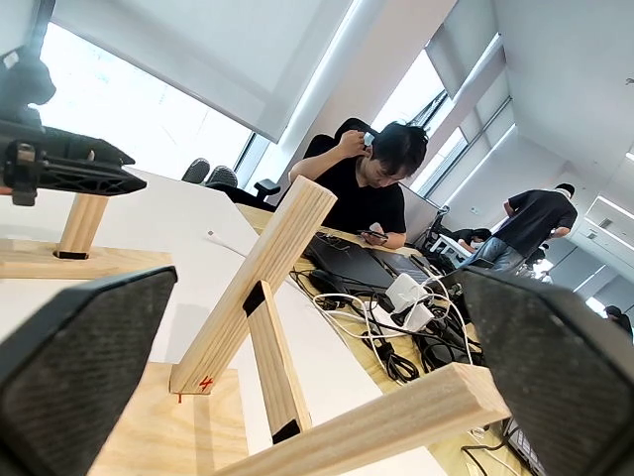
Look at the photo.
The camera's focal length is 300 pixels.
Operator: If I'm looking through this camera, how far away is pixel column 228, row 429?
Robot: 26.3 centimeters.
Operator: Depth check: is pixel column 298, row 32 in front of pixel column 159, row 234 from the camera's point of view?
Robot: No.
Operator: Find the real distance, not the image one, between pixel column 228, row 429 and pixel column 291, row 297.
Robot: 29.7 centimeters.
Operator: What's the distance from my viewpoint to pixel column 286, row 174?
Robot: 181.1 centimeters.
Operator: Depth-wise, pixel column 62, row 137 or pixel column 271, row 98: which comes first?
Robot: Pixel column 62, row 137.
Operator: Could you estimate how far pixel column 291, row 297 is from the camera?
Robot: 54.8 centimeters.
